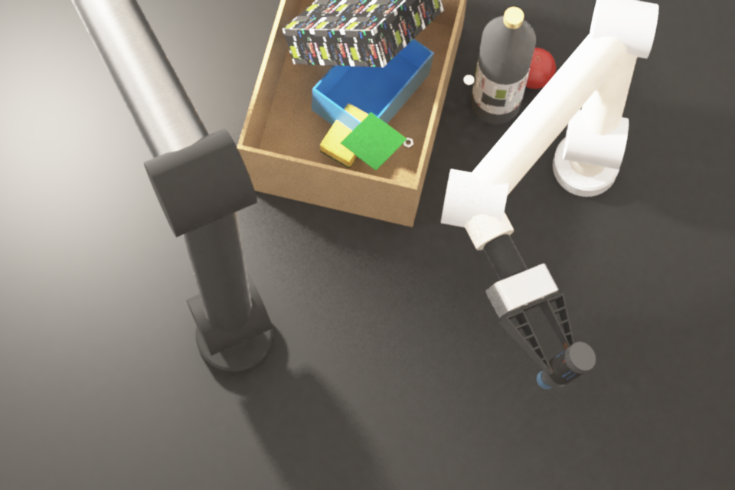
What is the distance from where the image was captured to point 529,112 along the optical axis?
2336 millimetres

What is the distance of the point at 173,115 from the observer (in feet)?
5.886

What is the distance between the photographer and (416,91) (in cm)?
264.5

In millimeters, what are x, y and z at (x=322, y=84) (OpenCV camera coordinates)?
(-76, -274, 2547)

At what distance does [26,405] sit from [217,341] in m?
0.368

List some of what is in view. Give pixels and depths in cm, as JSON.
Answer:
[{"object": "bottle", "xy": [503, 67], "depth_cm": 242.7}]

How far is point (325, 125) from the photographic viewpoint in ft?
8.596

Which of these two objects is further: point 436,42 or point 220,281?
point 436,42

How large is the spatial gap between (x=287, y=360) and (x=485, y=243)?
40.2 centimetres

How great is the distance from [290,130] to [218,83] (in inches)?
6.28

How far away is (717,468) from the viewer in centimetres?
242.1

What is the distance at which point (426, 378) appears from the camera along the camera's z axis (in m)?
2.467

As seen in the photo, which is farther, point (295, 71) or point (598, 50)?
point (295, 71)

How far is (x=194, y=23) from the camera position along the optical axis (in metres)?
2.691

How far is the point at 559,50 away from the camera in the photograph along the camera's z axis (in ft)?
8.792

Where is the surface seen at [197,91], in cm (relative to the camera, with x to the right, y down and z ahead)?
(-30.2, -27.2, 264.4)

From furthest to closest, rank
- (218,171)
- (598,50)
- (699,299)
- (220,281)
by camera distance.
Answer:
(699,299) → (598,50) → (220,281) → (218,171)

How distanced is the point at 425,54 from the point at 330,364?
1.845 ft
